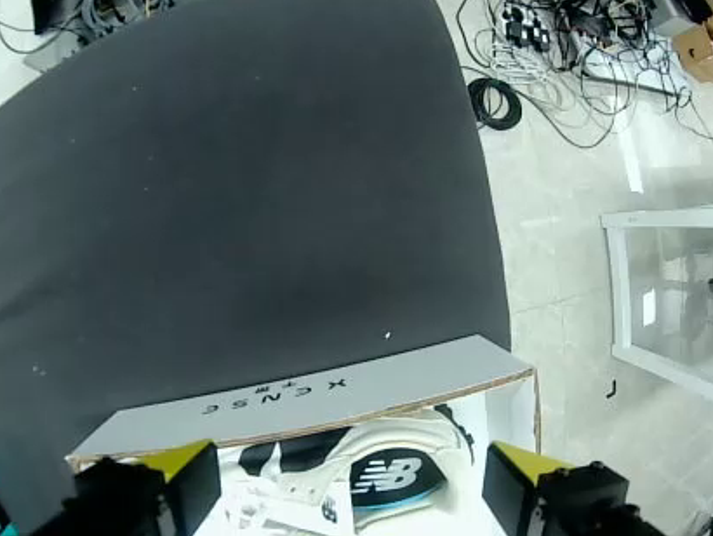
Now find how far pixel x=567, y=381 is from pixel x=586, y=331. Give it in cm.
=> approx. 20.4 centimetres
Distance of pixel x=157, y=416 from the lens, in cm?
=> approx. 26.7 centimetres
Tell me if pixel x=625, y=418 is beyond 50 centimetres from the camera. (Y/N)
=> Y
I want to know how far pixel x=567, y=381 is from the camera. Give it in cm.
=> approx. 117.4 centimetres
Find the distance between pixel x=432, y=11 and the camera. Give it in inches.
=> approx. 12.1 inches
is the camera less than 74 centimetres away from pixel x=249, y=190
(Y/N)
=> Y
